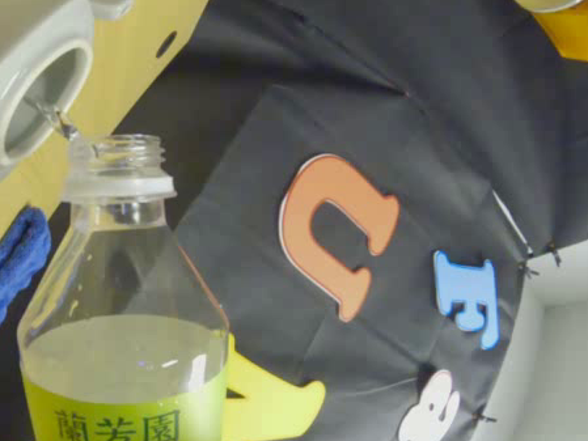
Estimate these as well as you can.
In camera coordinates, point (x=53, y=439) has a depth of 0.080 m.
Of point (x=161, y=267) and point (x=228, y=288), the camera is farther from point (x=228, y=288).
Relative to the camera, point (x=445, y=145) sits at a depth of 1.235 m.
Of point (x=427, y=66) and point (x=274, y=258), the one in front from the camera's view is point (x=274, y=258).
The camera sees point (x=211, y=62) at a depth of 0.819 m.
